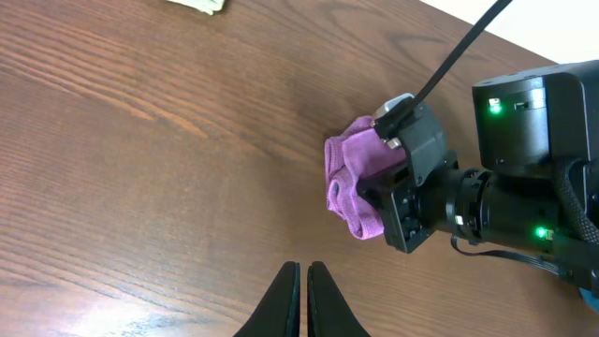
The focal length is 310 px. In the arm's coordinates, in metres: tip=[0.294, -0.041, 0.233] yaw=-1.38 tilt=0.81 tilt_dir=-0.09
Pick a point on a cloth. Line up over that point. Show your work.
Cloth: at (358, 155)
Where the gripper would land: (235, 268)
Error right in the picture: about 0.126 m
Error up in the picture: about 0.124 m
Picture right, in the arm's axes = (cos(yaw), sin(yaw)) = (cos(-1.38), sin(-1.38)) = (0.190, -0.982)
Picture up, in the arm's axes = (-sin(yaw), cos(yaw)) = (0.982, 0.190)
Move = error right * picture right + error up * picture up = 0.126 * (0.190, -0.982) + 0.124 * (0.982, 0.190) = (0.146, -0.100) m
Goal = tip + move = (0.294, -0.041) + (0.146, -0.100) = (0.440, -0.141) m
Distance to move = sqrt(0.146^2 + (-0.100)^2) = 0.177 m
Already lined up (within 0.02 m)? 0.177 >= 0.02, so no
